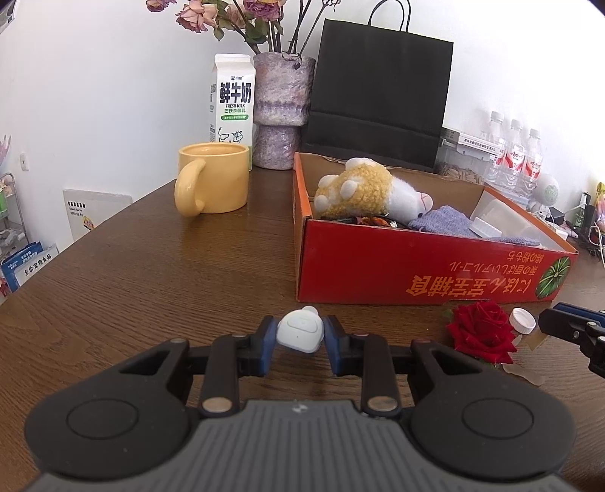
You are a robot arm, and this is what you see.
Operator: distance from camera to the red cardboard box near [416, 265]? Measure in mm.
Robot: 199 mm
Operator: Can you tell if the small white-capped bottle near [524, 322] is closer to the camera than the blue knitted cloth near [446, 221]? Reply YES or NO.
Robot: YES
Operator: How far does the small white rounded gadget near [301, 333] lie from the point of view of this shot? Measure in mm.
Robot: 139 mm
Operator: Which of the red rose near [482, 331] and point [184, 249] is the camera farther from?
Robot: point [184, 249]
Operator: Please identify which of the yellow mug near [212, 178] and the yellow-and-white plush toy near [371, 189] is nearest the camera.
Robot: the yellow-and-white plush toy
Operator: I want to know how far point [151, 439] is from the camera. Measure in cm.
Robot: 4.2 cm
